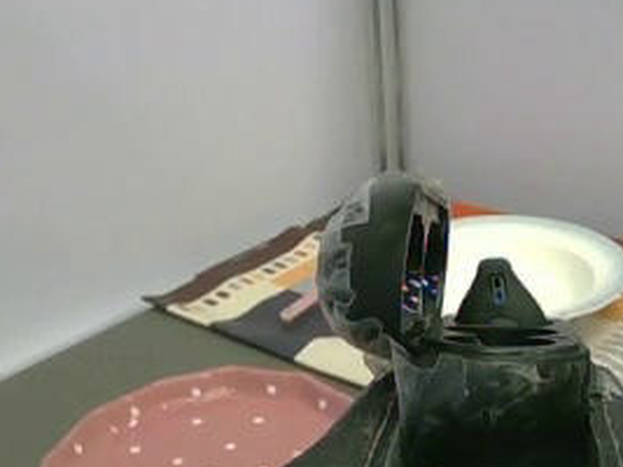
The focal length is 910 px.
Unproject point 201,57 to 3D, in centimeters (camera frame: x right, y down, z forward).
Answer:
(-9.1, -15.2, 83.2)

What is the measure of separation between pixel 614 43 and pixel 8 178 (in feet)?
1.707

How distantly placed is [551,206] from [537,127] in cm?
8.3

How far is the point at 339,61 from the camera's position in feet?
3.157

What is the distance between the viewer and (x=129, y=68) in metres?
0.782

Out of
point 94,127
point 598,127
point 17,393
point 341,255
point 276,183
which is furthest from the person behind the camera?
point 276,183

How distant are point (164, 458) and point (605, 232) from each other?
49.7 cm

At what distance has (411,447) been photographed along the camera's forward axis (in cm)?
11.6

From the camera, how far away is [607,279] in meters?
0.711

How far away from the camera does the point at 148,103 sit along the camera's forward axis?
0.803 meters

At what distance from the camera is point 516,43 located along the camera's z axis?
0.885 meters

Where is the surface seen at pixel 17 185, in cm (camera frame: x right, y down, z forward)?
(-21.4, -3.5, 73.6)

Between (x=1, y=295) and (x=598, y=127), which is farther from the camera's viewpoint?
(x=598, y=127)

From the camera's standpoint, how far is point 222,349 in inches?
28.98

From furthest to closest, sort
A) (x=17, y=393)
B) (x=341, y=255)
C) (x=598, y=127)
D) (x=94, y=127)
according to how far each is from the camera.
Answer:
1. (x=598, y=127)
2. (x=94, y=127)
3. (x=17, y=393)
4. (x=341, y=255)

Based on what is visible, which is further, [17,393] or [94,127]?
[94,127]

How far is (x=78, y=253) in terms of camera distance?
78.4cm

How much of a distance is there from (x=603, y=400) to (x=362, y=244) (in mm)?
41

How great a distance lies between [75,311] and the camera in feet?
2.611

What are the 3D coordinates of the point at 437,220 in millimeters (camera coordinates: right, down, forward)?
(17, -2, 123)

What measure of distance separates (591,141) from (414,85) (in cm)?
21.9

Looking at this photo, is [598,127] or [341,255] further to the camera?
[598,127]

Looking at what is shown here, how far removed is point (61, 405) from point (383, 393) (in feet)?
1.945
